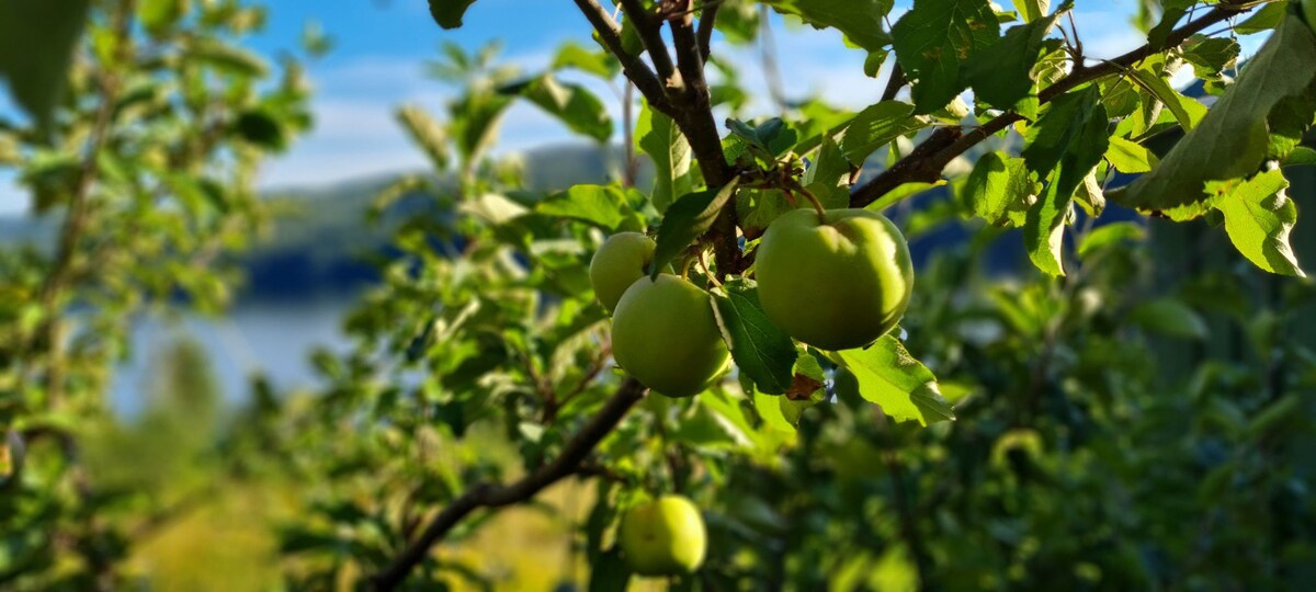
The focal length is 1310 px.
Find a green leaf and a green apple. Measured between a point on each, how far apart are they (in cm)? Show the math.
Green leaf: pixel (1064, 167), depth ≈ 58.6 cm
Green apple: pixel (834, 276), depth ≈ 53.6 cm
Difference across the image ≈ 12.1 cm
Depth difference = 58.6 - 53.6 = 5.0 cm
Distance = √(difference across the image² + depth difference²) = √(12.1² + 5.0²) = 13.1 cm
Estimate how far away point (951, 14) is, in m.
0.567
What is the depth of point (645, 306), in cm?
57.9
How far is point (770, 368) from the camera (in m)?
0.579
